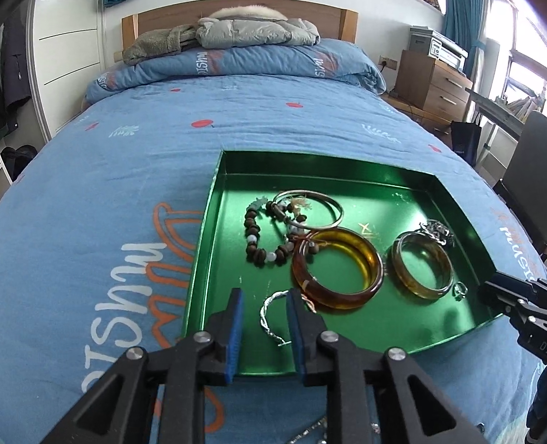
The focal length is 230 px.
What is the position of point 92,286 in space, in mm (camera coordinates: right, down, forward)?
(-159, 55, 145)

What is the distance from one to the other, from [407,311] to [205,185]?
244mm

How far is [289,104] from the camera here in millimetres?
528

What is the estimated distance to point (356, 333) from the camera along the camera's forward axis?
143 mm

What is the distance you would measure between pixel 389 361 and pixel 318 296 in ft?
0.299

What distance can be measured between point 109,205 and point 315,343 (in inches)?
10.42

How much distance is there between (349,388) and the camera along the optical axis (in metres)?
0.049

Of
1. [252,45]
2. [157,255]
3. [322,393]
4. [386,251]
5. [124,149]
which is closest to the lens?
[322,393]

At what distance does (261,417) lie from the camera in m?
0.098

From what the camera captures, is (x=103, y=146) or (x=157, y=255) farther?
(x=103, y=146)

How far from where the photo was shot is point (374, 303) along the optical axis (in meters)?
0.162

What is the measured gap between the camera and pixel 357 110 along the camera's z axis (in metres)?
0.577

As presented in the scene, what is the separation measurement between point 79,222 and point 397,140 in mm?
613

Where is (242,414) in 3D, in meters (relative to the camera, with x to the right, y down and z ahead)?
(-0.018, 0.116, 0.099)

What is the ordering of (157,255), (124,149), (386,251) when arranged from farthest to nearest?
(124,149)
(386,251)
(157,255)

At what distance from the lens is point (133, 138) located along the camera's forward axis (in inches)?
13.77

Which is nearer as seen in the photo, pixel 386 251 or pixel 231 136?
pixel 386 251

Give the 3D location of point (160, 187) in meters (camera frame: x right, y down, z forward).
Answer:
(-0.134, -0.043, 0.243)

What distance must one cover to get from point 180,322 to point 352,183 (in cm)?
24.5

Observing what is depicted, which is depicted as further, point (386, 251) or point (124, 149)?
point (124, 149)

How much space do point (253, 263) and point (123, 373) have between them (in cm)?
13.7

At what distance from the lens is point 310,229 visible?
187 millimetres

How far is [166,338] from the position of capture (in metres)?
0.127
